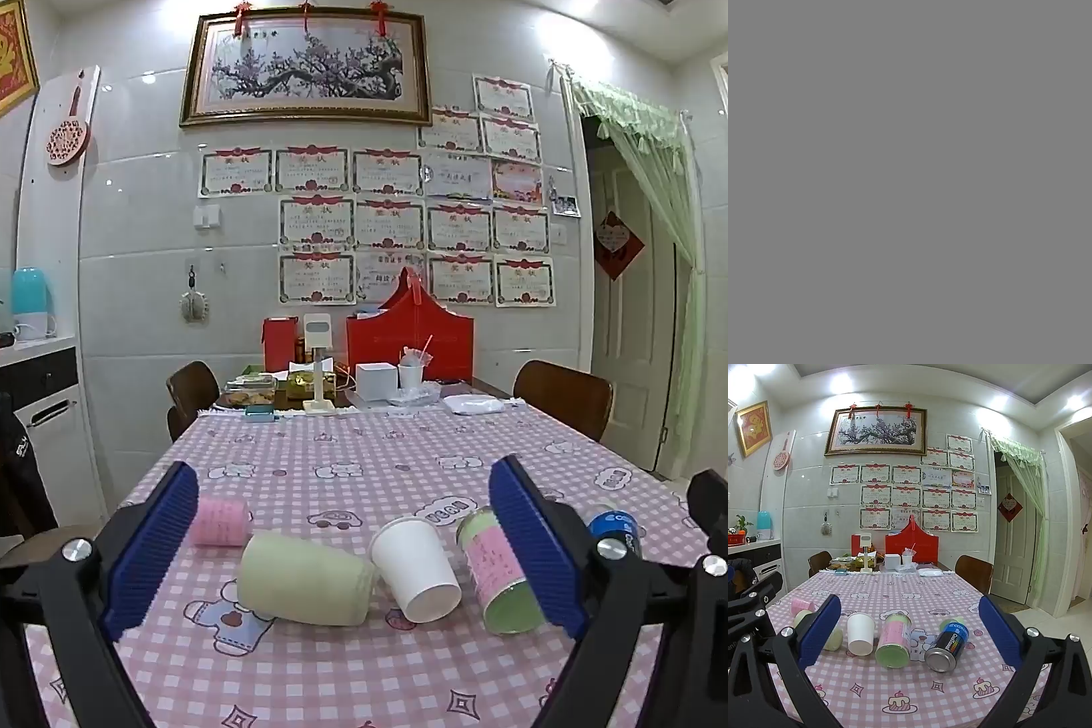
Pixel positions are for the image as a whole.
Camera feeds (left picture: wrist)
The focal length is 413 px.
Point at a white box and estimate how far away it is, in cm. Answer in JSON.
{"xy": [376, 382], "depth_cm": 108.7}
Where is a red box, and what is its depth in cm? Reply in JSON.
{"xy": [408, 334], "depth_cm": 127.8}
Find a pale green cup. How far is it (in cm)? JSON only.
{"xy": [306, 581], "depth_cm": 29.1}
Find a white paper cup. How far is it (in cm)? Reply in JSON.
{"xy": [415, 568], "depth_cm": 31.4}
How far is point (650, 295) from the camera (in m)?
1.850
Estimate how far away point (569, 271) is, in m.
1.506
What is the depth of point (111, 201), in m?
1.340
